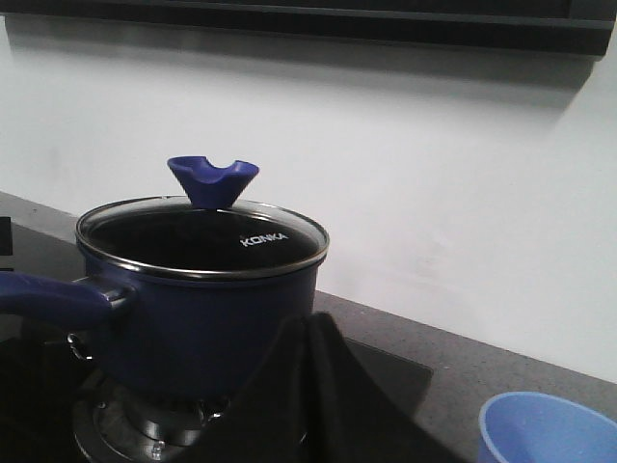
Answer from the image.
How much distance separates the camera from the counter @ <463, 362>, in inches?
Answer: 19.2
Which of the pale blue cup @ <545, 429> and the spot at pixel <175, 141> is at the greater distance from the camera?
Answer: spot at pixel <175, 141>
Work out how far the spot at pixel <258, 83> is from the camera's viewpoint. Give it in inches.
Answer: 22.8
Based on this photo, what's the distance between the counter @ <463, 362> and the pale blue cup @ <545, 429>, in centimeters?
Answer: 22.9
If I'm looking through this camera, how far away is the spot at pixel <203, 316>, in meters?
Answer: 0.271
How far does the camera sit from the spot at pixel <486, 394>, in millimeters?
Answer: 441
